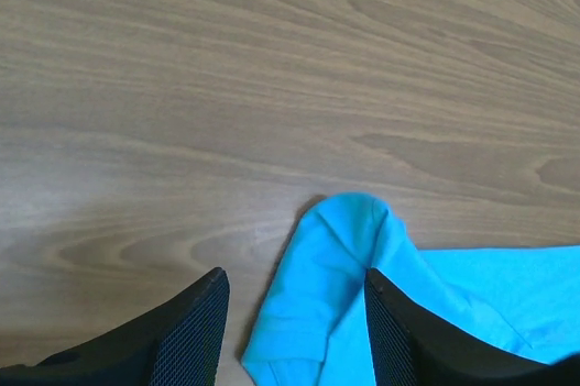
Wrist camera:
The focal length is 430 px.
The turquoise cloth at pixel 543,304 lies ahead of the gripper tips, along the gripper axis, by 4.0 in.
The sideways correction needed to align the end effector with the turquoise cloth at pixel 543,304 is 8.1 in to the right.
